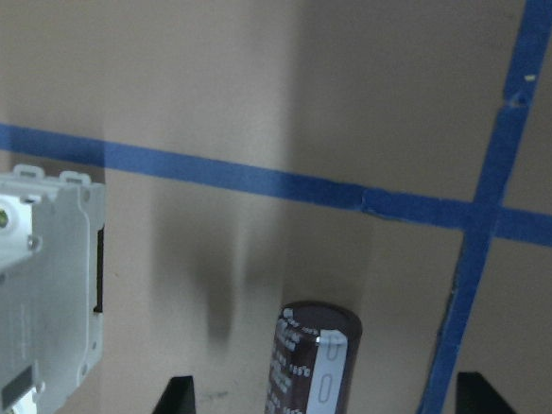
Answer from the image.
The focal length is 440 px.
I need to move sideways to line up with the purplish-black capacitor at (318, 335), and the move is 0.003 metres to the left.
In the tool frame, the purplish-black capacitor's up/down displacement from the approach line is 0.025 metres up.
